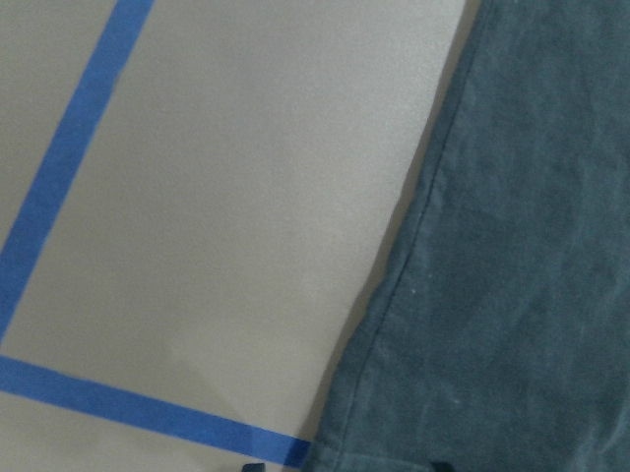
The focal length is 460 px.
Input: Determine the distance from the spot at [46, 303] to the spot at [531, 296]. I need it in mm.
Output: About 175 millimetres
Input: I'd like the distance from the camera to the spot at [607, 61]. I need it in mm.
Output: About 199 millimetres
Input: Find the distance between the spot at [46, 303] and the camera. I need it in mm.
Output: About 139 millimetres
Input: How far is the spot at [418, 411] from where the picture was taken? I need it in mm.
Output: About 168 millimetres
